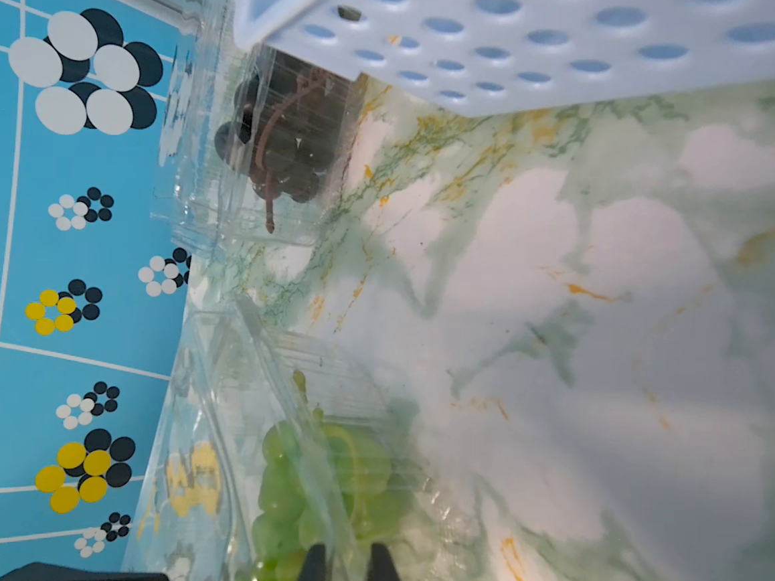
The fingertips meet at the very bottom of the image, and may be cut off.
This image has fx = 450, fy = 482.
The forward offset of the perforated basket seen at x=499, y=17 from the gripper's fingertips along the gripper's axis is 4cm.
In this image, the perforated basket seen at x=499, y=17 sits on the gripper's right.
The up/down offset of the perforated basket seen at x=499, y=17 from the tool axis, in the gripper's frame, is 10cm up.
